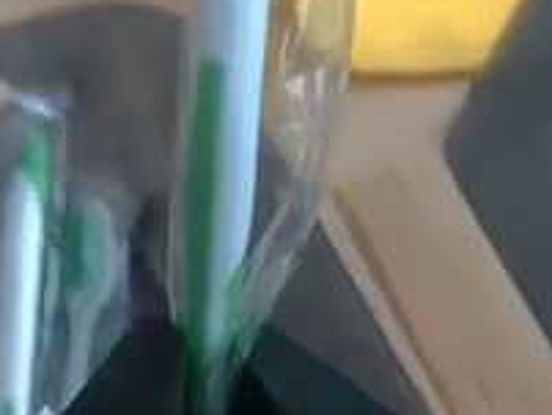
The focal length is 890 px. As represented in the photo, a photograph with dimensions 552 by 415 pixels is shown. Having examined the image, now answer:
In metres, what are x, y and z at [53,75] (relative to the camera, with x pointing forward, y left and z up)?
(0.190, 0.049, 0.029)

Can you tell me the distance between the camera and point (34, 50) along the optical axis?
18.7 centimetres

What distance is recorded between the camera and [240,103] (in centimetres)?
9.4

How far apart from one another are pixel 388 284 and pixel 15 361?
0.131 meters

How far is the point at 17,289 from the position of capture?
17.9 centimetres

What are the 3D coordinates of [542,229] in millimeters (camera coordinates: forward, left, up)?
(269, -74, -6)

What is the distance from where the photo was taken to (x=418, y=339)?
0.267 metres

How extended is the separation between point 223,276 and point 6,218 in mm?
102

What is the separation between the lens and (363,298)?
0.881ft

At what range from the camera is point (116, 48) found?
0.194 meters

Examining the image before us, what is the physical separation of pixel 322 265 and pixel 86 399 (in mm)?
194

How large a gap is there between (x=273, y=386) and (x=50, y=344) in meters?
0.108

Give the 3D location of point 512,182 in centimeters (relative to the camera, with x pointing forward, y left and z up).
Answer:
(27.5, -6.8, 0.7)

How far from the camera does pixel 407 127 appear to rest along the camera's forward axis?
0.302 meters

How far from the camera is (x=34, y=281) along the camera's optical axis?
181mm

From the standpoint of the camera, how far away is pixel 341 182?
0.285 m
